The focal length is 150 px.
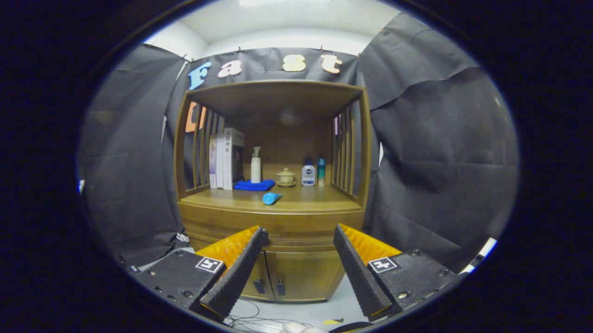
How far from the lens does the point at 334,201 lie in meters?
0.437

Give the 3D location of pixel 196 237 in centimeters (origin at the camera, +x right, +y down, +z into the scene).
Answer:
(-33.1, 24.9, 33.5)

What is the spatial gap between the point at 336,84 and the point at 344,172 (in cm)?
36.3

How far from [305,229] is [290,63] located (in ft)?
4.767

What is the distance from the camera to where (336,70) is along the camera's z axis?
3.494 feet

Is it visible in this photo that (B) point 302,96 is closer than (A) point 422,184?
Yes

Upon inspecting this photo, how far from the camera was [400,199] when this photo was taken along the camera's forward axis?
712 mm

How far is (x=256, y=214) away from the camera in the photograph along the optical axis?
0.348 metres

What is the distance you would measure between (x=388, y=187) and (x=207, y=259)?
1.015 m

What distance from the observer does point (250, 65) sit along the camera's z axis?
97.3cm

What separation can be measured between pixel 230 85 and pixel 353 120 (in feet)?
1.340

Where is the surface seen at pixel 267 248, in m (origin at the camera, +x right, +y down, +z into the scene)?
(-0.094, 0.257, 0.354)

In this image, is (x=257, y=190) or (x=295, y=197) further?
(x=257, y=190)

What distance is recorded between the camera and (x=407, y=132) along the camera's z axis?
0.648 meters

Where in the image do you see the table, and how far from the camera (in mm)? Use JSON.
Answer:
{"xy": [301, 196], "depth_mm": 493}

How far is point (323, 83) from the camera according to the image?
347mm

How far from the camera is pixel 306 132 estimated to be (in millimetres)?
705
